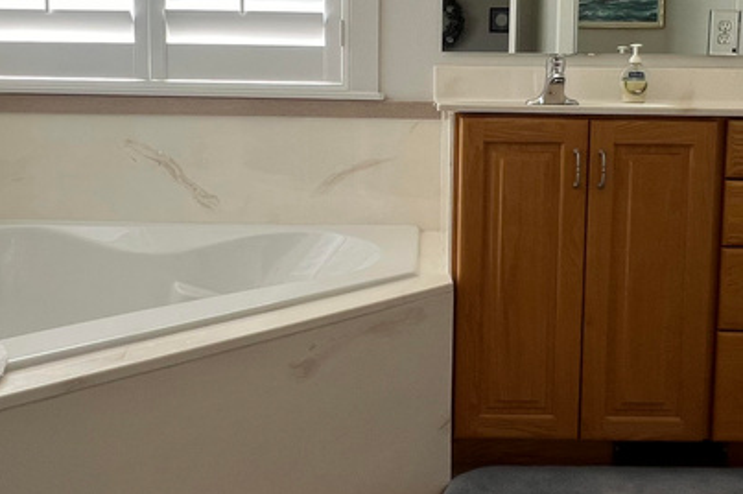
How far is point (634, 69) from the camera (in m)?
2.209
